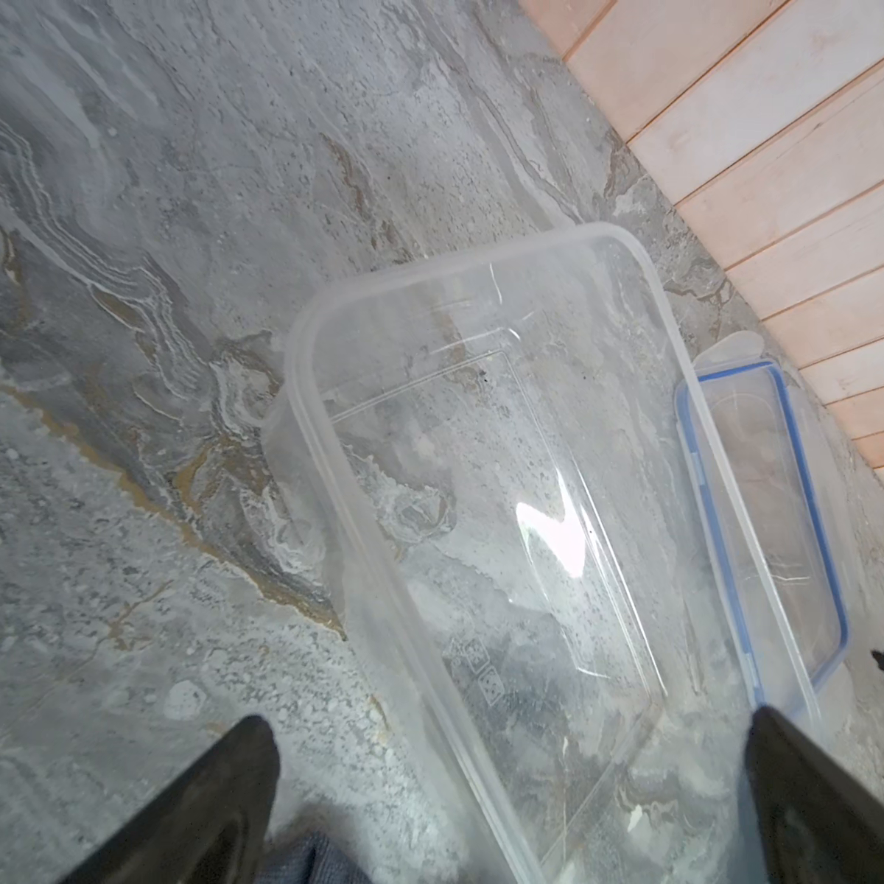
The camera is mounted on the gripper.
- Figure out if the end effector must move up or down in its own image frame to point at the grey cloth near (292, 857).
- Down
- Relative to where the hand is now, is the grey cloth left or right?
- Left
